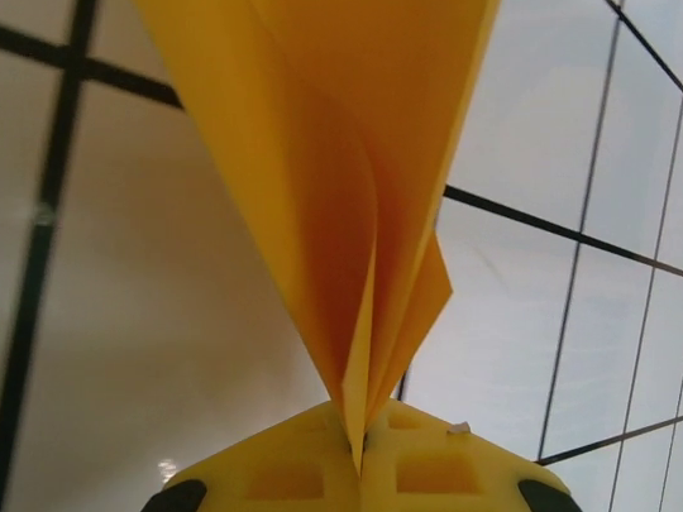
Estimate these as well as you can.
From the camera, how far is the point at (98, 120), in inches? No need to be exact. 3 inches
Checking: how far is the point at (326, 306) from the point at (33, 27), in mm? 66 millimetres
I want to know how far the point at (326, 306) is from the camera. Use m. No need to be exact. 0.09 metres
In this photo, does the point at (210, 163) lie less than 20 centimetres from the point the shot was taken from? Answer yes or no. yes
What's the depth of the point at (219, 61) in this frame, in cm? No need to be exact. 10 centimetres
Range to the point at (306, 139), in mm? 103 millimetres
